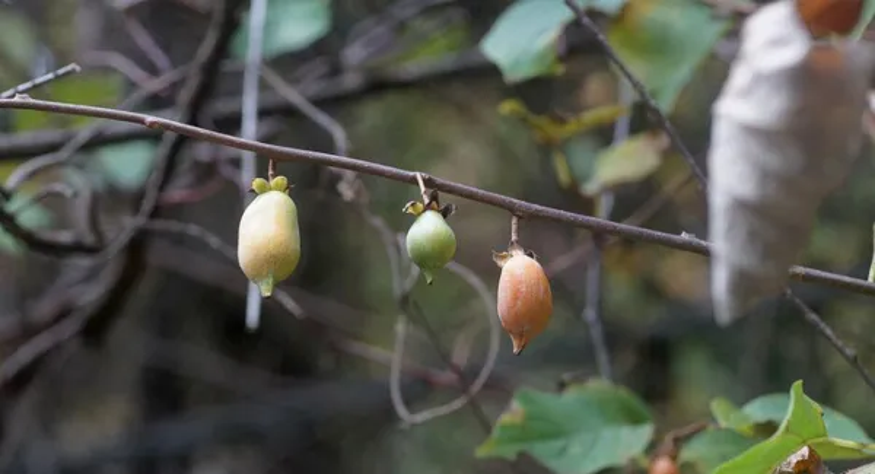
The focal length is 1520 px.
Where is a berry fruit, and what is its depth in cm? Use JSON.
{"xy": [269, 235], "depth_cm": 36.7}
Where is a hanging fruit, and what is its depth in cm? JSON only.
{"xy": [522, 295], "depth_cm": 38.0}
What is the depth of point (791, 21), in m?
0.335
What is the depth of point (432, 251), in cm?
36.9
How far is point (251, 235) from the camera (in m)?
0.369
